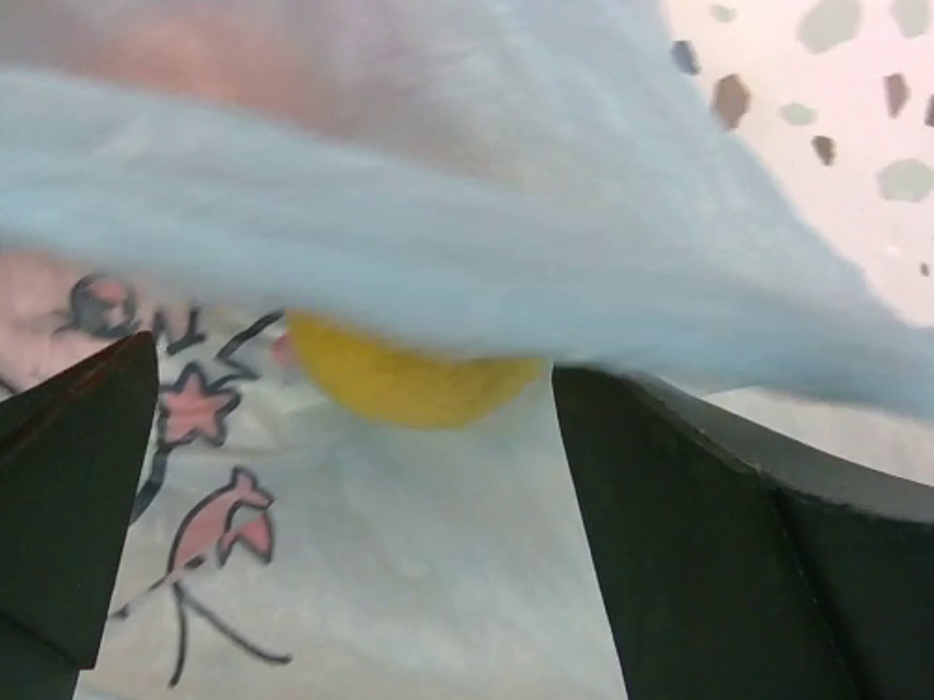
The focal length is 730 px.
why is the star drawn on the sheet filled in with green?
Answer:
it's actually filled in with pink, with a dark outline.
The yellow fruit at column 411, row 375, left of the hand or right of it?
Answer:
right
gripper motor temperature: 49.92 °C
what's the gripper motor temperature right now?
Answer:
49.92 °c
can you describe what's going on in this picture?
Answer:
two dark gripper jaws are open over a pale sheet with pink, dark-outlined drawings on it. a rounded yellow object sits between them, partly hidden by a blurry light blue fold of material. a white speckled surface shows in the top right corner.
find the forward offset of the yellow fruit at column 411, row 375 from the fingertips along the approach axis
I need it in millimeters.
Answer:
6 mm
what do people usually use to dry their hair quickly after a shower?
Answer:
a hair dryer
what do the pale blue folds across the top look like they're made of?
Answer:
they look like thin, slightly see-through fabric or plastic sheeting.
